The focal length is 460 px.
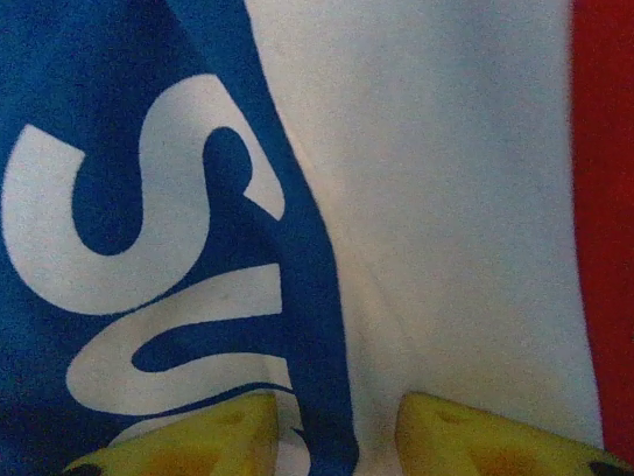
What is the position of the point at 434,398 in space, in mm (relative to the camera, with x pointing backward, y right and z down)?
(-85, 22, 30)

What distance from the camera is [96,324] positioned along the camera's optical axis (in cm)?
9.3

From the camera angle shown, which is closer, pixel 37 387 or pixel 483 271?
pixel 483 271

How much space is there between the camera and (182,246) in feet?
0.28

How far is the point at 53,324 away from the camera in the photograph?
9.3cm

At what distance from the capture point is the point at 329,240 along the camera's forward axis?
81 millimetres

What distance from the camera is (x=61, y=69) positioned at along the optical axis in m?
0.08

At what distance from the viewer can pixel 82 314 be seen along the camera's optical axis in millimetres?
92

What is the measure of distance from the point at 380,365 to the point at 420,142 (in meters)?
0.04

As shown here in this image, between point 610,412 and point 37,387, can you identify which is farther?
point 37,387

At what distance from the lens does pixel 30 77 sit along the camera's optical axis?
79 millimetres

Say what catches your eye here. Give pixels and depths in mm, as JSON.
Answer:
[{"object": "white lettering", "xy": [157, 266], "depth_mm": 87}]

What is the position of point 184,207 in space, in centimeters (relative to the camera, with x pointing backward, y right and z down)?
(-8.4, -2.4, -0.6)

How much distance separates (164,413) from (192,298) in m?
0.03

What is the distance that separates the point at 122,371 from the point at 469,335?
7.0 centimetres

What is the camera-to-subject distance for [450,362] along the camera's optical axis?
80 mm

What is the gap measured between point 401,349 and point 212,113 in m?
0.05
